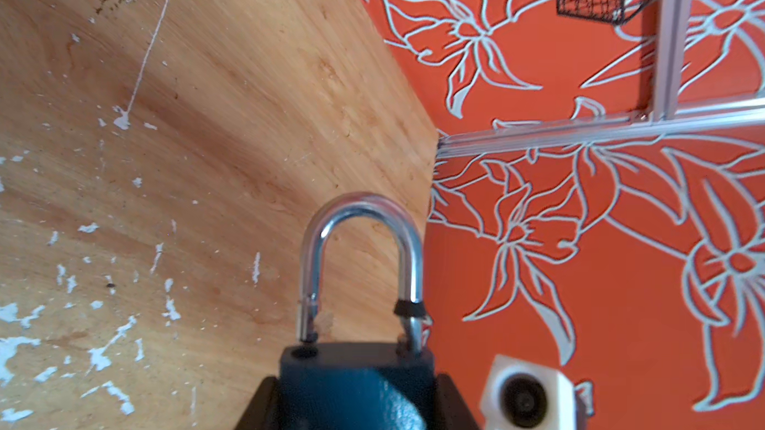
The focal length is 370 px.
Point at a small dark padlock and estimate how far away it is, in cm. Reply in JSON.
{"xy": [356, 390], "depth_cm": 8.4}
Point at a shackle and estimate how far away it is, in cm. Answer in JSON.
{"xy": [360, 203], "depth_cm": 9.5}
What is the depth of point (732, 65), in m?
0.551
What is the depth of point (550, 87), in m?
0.675
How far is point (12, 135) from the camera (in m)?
0.227
